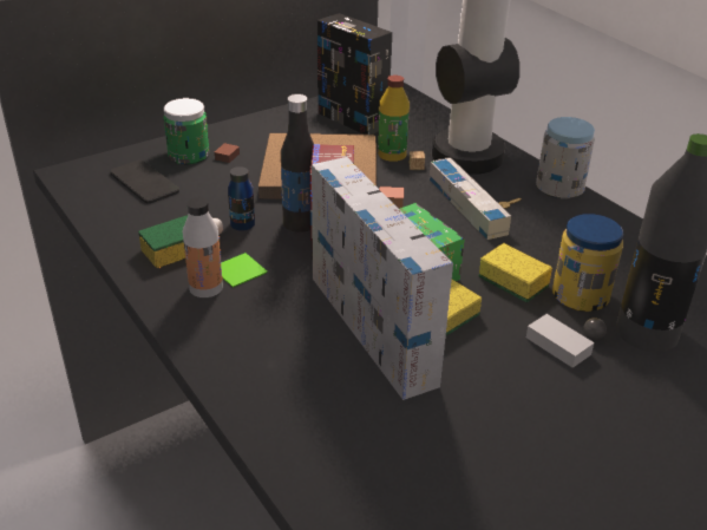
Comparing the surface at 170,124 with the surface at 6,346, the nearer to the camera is the surface at 170,124.
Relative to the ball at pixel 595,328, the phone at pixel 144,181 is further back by 0.3 meters.
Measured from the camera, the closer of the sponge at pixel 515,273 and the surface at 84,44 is the sponge at pixel 515,273.
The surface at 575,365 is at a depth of 1.2 meters.
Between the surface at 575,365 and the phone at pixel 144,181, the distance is 0.8 meters.
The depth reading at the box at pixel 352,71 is 1.7 meters.
